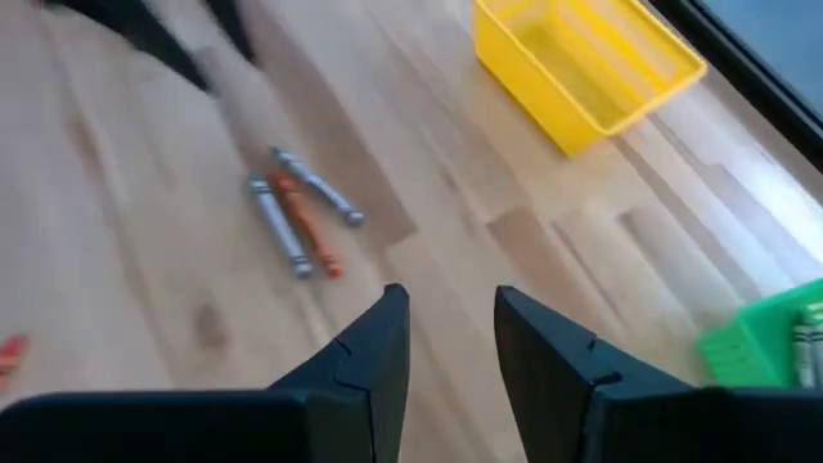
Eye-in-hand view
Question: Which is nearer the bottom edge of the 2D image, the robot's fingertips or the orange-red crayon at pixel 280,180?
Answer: the robot's fingertips

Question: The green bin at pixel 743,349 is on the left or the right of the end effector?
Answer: right

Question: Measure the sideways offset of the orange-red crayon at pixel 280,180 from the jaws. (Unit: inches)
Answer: left 4.5

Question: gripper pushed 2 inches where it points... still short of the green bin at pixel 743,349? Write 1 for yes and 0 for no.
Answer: 1

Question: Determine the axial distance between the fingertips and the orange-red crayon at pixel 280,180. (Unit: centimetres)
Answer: 20.5

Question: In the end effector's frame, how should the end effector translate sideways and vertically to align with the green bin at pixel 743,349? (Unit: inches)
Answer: right 6.9 / down 3.6

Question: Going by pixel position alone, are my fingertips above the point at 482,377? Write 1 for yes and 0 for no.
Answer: 1

